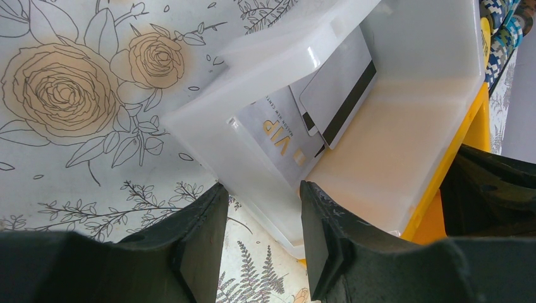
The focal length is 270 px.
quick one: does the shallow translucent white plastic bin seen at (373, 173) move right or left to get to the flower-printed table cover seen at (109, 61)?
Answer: Left.
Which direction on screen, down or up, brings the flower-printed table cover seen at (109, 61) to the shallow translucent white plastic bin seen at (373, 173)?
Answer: Down.
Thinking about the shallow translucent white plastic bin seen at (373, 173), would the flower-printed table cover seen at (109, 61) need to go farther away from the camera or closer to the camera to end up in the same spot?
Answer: Farther.
